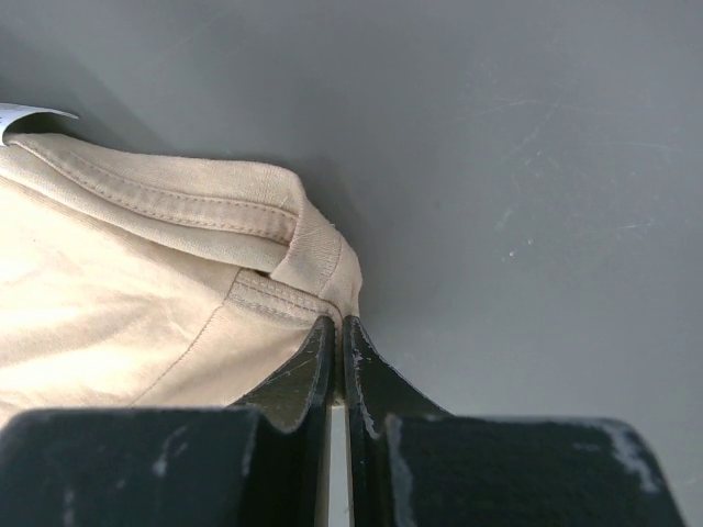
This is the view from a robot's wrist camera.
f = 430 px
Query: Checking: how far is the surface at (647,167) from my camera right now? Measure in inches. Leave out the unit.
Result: 5
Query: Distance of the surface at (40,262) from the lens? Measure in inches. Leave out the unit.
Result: 6
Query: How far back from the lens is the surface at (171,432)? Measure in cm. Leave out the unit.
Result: 3
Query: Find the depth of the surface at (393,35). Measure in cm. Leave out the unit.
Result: 12
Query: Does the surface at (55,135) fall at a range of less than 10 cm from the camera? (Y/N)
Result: N
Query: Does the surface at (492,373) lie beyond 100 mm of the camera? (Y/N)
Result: Y
